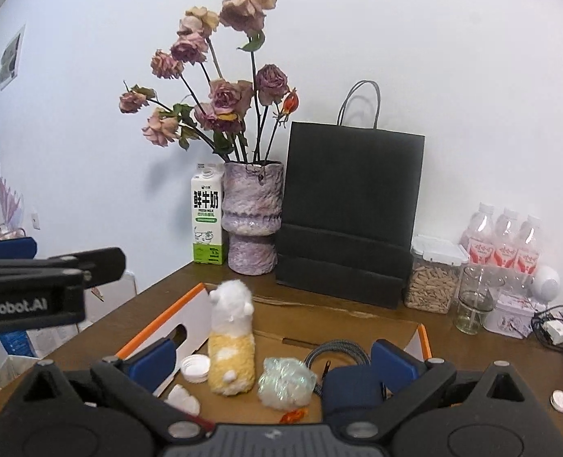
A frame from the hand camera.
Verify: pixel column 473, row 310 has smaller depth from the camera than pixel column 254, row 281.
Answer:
Yes.
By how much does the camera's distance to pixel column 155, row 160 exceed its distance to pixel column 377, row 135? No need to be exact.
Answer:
32 centimetres.
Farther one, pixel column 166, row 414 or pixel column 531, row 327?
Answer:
Pixel column 531, row 327.
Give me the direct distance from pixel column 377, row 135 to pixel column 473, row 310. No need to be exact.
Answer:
36 centimetres.
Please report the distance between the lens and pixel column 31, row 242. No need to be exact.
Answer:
18 centimetres.
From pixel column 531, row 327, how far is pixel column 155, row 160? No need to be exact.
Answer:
103 centimetres.
